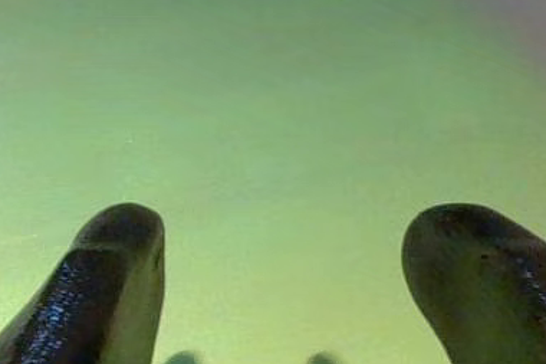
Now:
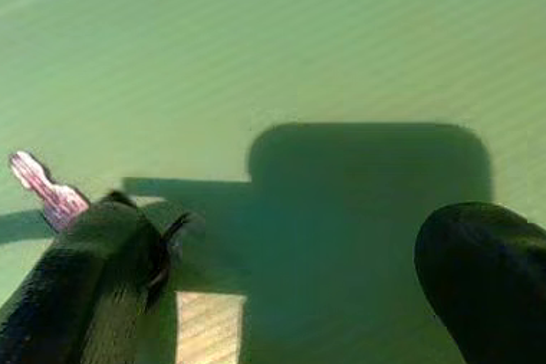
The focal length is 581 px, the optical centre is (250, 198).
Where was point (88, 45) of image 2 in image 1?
[8, 273]
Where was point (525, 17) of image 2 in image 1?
[226, 291]
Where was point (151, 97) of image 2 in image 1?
hidden
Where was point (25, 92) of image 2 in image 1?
out of view
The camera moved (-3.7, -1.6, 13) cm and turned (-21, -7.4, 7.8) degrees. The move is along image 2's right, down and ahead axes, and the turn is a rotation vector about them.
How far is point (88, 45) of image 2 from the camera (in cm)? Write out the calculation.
In image 1: (8, 273)
Lens distortion: small
Corrected for the turn = (8, 273) rotated by (21, 7.4, -7.8) degrees = (88, 85)
Shift in y = 85 − 45 = 40 px
Pixels from centre = 85 − 198 = -113 px
Depth = (focal length × move down − pixels from centre × move ahead) ÷ shift = (581 × (-1.6) − (-113) × 13) ÷ 40 = (-929.6 − (-1469)) ÷ 40 = 539.4 ÷ 40 = 13.5 cm
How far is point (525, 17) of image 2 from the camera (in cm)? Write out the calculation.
In image 1: (226, 291)
Lens distortion: small
Corrected for the turn = (226, 291) rotated by (21, 7.4, -7.8) degrees = (300, 73)
Shift in x = 300 − 525 = -225 px
Pixels from centre = 300 − 250 = 50 px
Depth = (focal length × move right − pixels from centre × move ahead) ÷ shift = (581 × (-3.7) − 50 × 13) ÷ (-225) = (-2149.7 − 650) ÷ (-225) = -2799.7 ÷ (-225) = 12.4 cm
